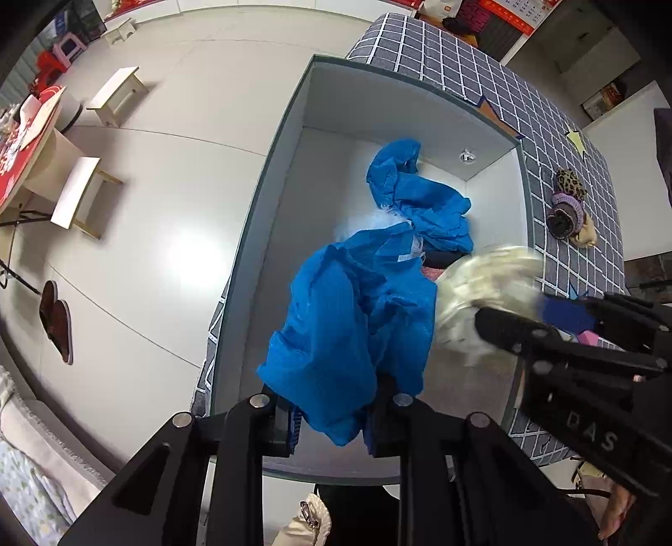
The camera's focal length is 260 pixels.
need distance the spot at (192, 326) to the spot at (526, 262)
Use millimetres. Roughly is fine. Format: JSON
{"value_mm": 835}
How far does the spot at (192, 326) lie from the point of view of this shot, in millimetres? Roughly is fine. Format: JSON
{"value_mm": 732}
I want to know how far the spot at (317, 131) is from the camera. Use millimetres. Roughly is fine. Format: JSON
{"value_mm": 236}
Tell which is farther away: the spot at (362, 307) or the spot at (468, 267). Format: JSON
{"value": "spot at (468, 267)"}
